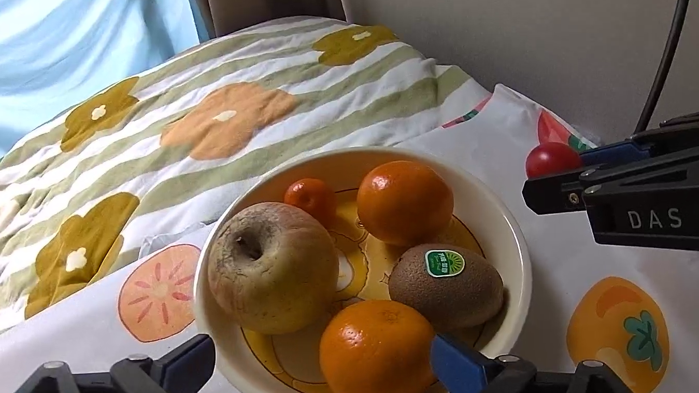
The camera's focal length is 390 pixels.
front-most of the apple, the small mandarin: The apple
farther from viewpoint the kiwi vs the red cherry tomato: The kiwi
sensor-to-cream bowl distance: 8.0 in
